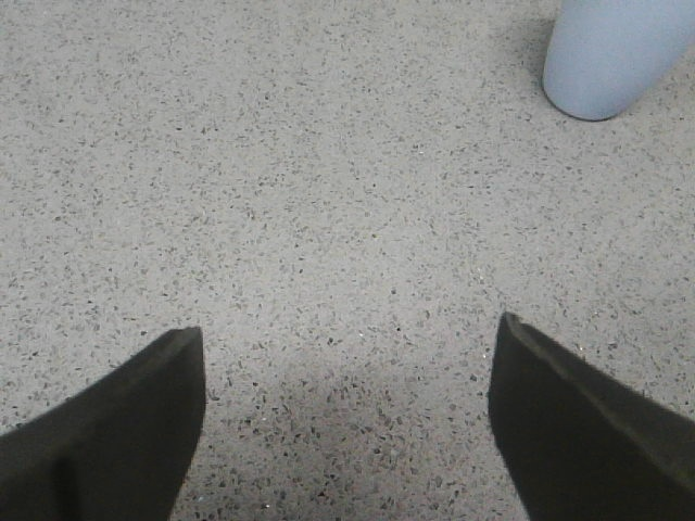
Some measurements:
Does the blue cup @ column 608, row 54 fall at a range of less than 7.2 inches from the camera? (yes/no) -> No.
distance from camera to the point at column 268, row 157? No need to be exact. Write numbers in words. -> Twelve inches.
distance from camera to the point at column 521, row 123? No need to be exact. Write numbers in words. -> Thirteen inches.
I'd like the distance from the camera to the point at column 345, row 224. No need to be exact. Write numbers in words. -> Eleven inches.
So how far is the point at column 21, row 389 from the point at column 521, row 123? No need to be exact. Write numbers in words. -> Twelve inches.
